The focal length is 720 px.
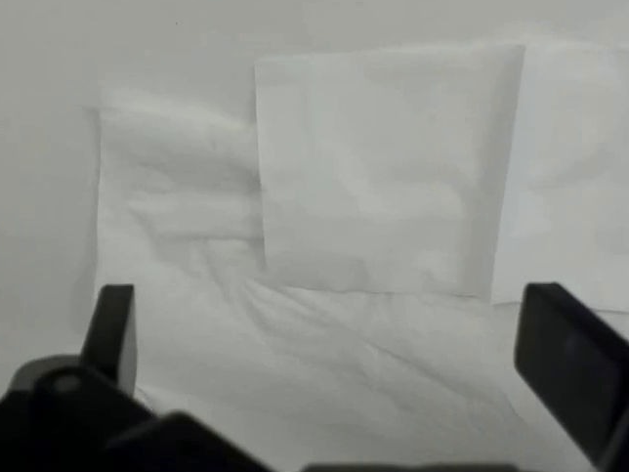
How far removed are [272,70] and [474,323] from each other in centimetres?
16.5

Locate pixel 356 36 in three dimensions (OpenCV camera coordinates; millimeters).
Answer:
(18, -91, 331)

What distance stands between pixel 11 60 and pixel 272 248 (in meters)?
0.167

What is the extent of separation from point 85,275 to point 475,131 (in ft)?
0.726

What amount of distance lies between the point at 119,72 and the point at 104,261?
0.108 m

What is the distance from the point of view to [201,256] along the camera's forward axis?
0.384 meters

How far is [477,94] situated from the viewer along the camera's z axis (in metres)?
0.338

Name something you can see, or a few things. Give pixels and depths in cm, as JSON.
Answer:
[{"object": "napkin", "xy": [388, 175], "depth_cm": 35.6}]

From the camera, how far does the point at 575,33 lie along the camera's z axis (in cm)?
32.6

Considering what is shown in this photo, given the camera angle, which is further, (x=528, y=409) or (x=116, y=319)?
(x=528, y=409)

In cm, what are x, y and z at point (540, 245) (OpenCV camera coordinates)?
(10.5, 0.4, 36.5)

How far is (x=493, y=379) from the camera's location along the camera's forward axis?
15.68 inches

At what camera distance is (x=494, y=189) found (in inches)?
13.98

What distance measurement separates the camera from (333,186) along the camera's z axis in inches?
14.20

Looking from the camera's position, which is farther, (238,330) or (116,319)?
(238,330)

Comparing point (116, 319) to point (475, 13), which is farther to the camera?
point (475, 13)

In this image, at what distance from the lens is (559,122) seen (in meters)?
0.341

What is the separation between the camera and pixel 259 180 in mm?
362
